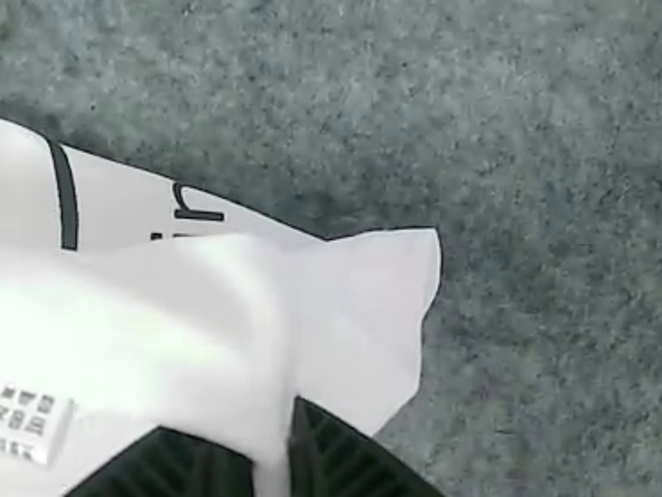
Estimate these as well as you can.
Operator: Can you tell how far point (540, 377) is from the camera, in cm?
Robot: Approximately 23.8 centimetres
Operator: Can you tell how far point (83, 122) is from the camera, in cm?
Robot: Approximately 20.5 centimetres
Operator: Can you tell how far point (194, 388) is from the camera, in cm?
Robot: Approximately 13.1 centimetres
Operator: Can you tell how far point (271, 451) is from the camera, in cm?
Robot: Approximately 12.8 centimetres
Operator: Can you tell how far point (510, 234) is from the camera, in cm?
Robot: Approximately 23.0 centimetres
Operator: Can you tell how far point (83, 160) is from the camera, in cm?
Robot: Approximately 19.1 centimetres
